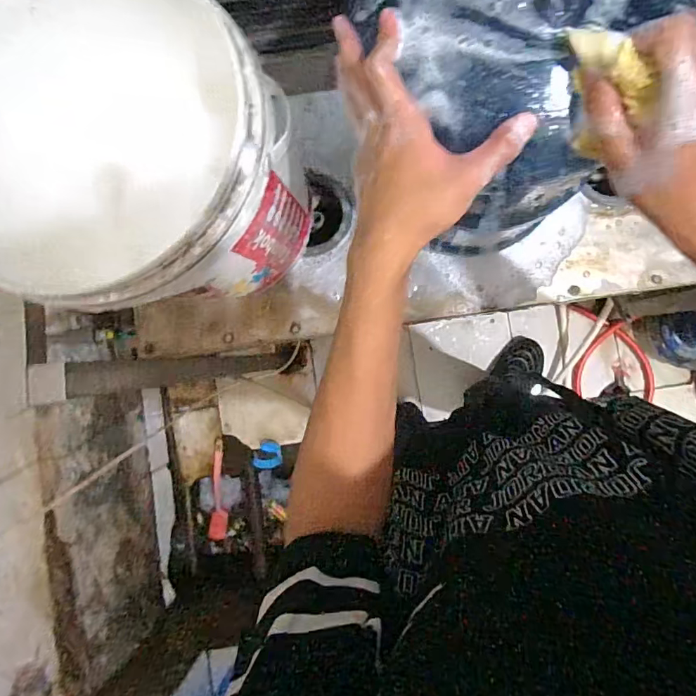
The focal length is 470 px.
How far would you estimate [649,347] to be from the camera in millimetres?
1267

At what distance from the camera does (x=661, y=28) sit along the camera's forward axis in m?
0.220

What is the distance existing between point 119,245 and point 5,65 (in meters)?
0.251

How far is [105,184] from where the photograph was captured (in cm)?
61.3

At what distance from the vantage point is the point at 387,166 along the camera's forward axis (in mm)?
297

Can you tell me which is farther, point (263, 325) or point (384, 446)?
point (263, 325)

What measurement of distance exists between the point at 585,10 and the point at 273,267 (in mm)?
434

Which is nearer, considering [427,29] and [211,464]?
[427,29]

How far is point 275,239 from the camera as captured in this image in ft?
1.788

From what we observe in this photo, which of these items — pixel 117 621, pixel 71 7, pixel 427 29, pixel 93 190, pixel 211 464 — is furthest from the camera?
pixel 211 464

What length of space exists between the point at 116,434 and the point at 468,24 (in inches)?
47.73

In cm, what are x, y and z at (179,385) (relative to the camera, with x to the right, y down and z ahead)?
(-48.4, 9.6, 145.2)

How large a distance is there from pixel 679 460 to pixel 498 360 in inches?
39.23

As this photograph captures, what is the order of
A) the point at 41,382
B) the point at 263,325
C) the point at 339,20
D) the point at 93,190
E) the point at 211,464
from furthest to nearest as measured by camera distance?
the point at 211,464 > the point at 41,382 > the point at 263,325 > the point at 93,190 > the point at 339,20

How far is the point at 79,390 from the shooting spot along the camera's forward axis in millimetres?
1082

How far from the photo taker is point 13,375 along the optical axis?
94.4 centimetres

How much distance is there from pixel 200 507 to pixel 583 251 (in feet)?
4.464

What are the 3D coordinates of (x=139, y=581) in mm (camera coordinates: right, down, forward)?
(-488, 542, 1256)

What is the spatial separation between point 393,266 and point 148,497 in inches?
47.53

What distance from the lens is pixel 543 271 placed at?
0.637 m

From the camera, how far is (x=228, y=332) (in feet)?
2.301

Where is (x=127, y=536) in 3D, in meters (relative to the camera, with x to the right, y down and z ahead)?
(-0.508, 0.427, 1.221)
